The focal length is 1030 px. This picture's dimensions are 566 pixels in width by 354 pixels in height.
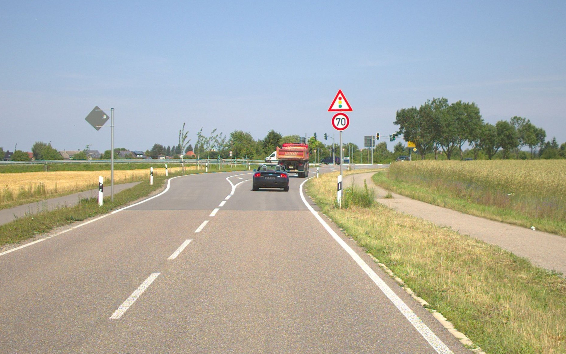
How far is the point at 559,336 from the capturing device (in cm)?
913

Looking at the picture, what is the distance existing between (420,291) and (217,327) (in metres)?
3.46

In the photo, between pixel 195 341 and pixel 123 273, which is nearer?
pixel 195 341

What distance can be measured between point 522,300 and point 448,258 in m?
5.14

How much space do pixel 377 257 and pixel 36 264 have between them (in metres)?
5.13

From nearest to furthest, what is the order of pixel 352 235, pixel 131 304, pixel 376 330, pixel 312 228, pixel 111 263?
pixel 376 330
pixel 131 304
pixel 111 263
pixel 352 235
pixel 312 228

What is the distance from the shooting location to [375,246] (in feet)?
58.0

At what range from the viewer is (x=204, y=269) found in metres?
14.0

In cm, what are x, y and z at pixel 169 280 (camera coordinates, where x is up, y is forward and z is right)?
(-126, 1273, -139)

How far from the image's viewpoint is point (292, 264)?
1473cm

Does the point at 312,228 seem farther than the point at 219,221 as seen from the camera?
No

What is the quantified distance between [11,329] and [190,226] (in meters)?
13.6

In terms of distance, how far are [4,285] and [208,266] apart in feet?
10.2

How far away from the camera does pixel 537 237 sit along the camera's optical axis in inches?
936

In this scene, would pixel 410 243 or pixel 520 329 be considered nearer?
pixel 520 329

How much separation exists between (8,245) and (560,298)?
33.3 ft

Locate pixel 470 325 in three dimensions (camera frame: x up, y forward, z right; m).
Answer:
(-1.34, 9.43, 1.70)

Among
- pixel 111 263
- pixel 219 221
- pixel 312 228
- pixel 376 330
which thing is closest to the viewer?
pixel 376 330

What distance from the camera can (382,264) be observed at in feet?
49.2

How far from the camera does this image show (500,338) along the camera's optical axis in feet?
28.8

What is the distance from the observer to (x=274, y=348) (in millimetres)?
8300

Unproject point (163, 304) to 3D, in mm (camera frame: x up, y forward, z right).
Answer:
(-1309, 10732, -1242)

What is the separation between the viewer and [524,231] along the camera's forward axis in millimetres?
26107
